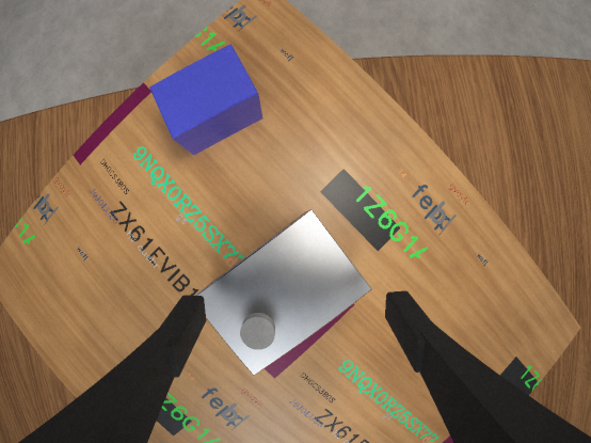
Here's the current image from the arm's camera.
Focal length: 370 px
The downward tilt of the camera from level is 88 deg.
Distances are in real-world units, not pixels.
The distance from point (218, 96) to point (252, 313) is 119 mm.
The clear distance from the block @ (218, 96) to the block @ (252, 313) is 70 mm.
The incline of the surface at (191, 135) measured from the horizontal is 89 deg.
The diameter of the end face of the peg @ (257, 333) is 18 mm.
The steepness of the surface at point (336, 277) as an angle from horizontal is 0 deg.
